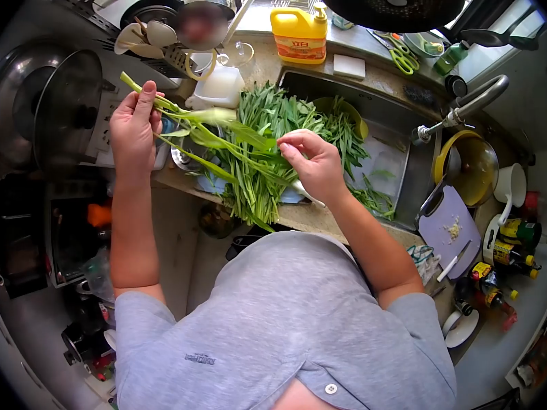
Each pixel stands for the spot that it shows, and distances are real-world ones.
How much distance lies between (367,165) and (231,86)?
1.859ft

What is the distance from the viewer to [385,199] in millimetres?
746

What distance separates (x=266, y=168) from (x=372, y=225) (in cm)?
19.7

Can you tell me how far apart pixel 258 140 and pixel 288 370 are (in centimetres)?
27.7

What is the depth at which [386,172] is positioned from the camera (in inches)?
28.39

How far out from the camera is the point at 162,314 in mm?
261

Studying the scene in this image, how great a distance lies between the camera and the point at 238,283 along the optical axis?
0.29 m

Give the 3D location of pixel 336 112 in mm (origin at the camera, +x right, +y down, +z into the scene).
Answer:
(227, -333, 682)

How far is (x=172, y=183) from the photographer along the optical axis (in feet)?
2.07

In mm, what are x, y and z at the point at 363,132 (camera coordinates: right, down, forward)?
(317, -254, 659)

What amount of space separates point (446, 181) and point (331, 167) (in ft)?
1.64

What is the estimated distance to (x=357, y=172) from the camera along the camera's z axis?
2.504 ft

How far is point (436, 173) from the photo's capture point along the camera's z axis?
0.51 meters

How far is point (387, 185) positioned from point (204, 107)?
714 millimetres

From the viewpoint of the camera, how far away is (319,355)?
168mm

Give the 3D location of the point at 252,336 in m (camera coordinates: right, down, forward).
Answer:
(-0.023, 0.144, 0.197)

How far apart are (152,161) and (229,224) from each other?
3.215 ft

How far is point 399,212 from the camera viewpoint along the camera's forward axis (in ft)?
2.36
